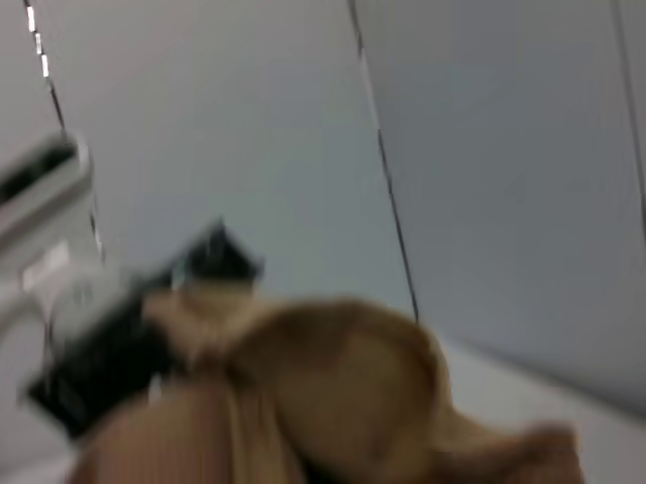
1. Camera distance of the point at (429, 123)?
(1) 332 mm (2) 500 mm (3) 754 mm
(3)
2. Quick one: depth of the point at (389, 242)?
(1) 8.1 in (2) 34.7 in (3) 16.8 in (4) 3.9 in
(2)
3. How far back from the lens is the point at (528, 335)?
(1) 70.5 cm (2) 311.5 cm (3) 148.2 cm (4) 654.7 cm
(1)
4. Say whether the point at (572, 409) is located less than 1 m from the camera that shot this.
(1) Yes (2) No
(1)
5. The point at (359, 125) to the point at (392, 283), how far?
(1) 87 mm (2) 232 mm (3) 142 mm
(2)
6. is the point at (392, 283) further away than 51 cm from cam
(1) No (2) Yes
(2)
